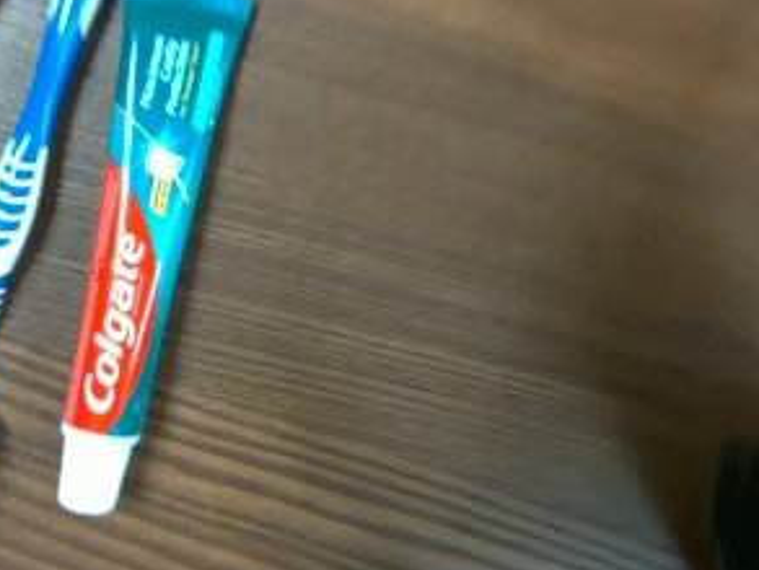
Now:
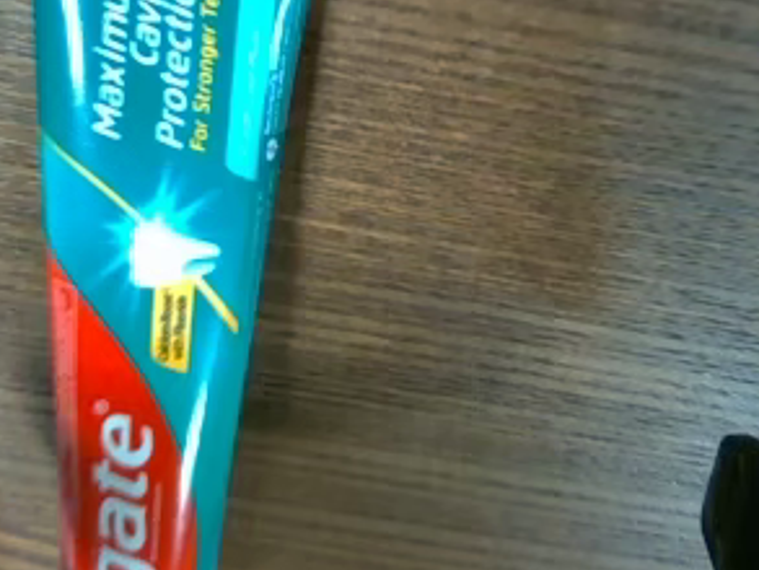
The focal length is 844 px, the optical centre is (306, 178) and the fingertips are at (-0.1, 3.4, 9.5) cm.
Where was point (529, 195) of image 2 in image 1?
[321, 166]
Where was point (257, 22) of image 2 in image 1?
[211, 69]
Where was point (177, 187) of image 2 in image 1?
[171, 131]
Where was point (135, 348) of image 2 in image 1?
[143, 203]
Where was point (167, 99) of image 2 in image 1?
[171, 95]
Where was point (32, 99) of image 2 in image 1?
[109, 97]
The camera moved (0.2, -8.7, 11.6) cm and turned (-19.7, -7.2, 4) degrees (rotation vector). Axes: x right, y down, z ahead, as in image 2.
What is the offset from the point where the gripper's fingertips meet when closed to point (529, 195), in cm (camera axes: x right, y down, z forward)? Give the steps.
Match in image 1: (321, 166)
Lens distortion: small
With the camera's turn undone = (321, 166) rotated by (19.7, 7.2, -4) degrees = (422, -145)
Disparity in y = -145 - 195 = -340 px
Pixels from centre = -145 - 178 = -323 px
Depth = (focal length × move down - pixels from centre × move ahead) / disparity = (844 × (-8.7) - (-323) × 11.6) / (-340) = (-7342.8 - (-3746.8)) / (-340) = -3596 / (-340) = 10.6 cm
Right of the camera = (x - centre x) × depth / focal length = (529 - 306) × 10.6 / 844 = 2.8 cm
Down from the camera = (y - centre y) × depth / focal length = (195 - 178) × 10.6 / 844 = 0.2 cm
From the fingertips = (right, down, depth) - fingertips = (2.8, 0.2, 10.6) - (-0.1, 3.4, 9.5) = (2.9, -3.2, 1.1) cm
If I closed now, would that point be between the fingertips? no
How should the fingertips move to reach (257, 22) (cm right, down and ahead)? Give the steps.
Match in image 1: (211, 69)
Lens distortion: small
With the camera's turn undone = (211, 69) rotated by (19.7, 7.2, -4) degrees = (295, -247)
Disparity in y = -247 - 22 = -269 px
Pixels from centre = -247 - 178 = -425 px
Depth = (focal length × move down - pixels from centre × move ahead) / disparity = (844 × (-8.7) - (-425) × 11.6) / (-269) = (-7342.8 - (-4930)) / (-269) = -2412.8 / (-269) = 9.0 cm
Right of the camera = (x - centre x) × depth / focal length = (257 - 306) × 9.0 / 844 = -0.5 cm
Down from the camera = (y - centre y) × depth / focal length = (22 - 178) × 9.0 / 844 = -1.7 cm
From the fingertips = (right, down, depth) - fingertips = (-0.5, -1.7, 9.0) - (-0.1, 3.4, 9.5) = (-0.4, -5.1, -0.5) cm
If I closed now, would that point be between the fingertips? no
